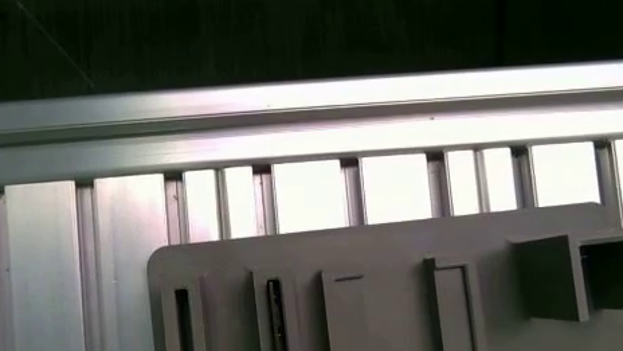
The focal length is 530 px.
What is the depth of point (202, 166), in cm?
23.7
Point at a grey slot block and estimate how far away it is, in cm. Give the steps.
Pixel: (454, 284)
Opposite edges: (435, 329), (484, 322)
Size in the image = sqrt((484 - 435)^2 + (329 - 322)^2) = 49 px
Actual size: about 2.0 cm
Depth = focal length * actual size / size in the image = 530 * 2.0 / 49 = 21.6 cm
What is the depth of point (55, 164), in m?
0.234
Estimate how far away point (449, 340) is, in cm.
22.0
